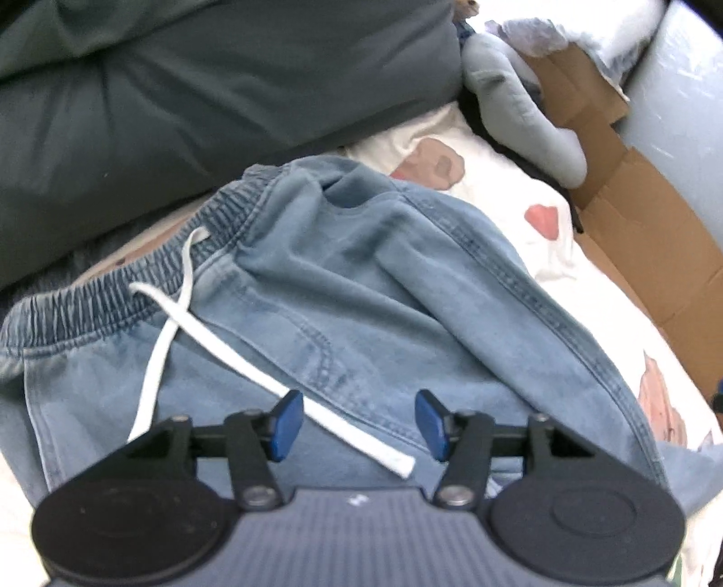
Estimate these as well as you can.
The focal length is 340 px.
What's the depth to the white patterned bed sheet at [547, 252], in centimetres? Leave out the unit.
33.2
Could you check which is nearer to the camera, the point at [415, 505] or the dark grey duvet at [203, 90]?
point at [415, 505]
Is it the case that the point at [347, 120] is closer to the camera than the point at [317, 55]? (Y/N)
N
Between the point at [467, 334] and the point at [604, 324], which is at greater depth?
point at [604, 324]
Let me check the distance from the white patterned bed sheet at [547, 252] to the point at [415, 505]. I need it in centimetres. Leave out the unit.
36.5
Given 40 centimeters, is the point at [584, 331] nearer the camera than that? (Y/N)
Y
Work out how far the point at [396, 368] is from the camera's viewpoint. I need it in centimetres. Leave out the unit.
20.7
